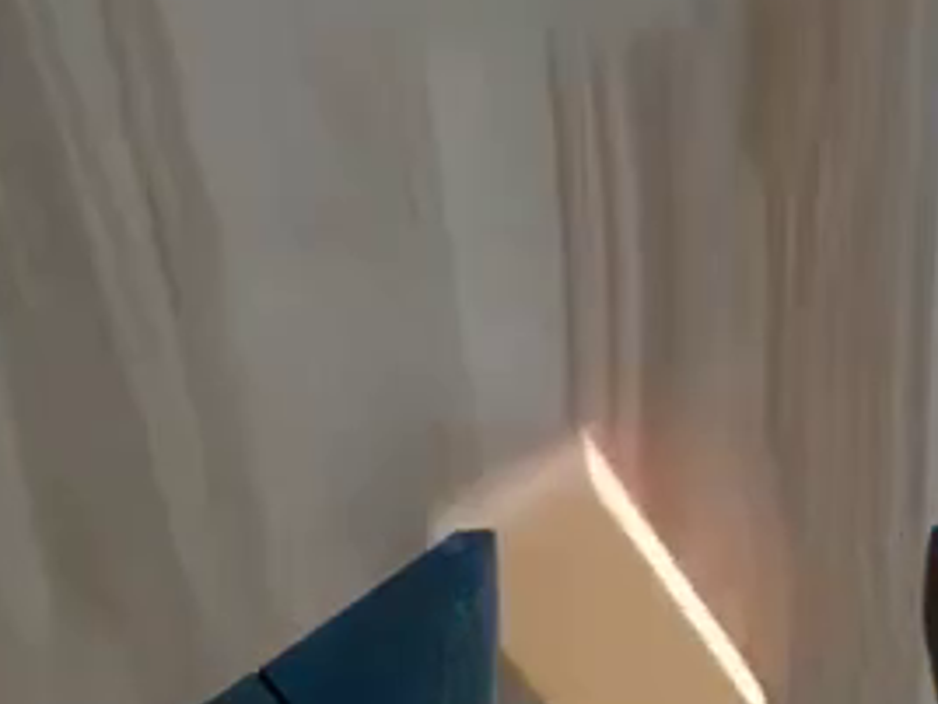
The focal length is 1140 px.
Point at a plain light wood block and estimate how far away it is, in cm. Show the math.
Position in the image: (614, 639)
Opposite edges: (528, 681), (681, 574)
Size in the image = √((681 - 528)² + (681 - 574)²) = 187 px
True size ≈ 3.1 cm
Depth = focal length × true size / size in the image = 1140 × 3.1 / 187 = 18.9 cm
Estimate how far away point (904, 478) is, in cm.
20.0
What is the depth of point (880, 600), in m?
0.209
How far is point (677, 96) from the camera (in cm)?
17.2
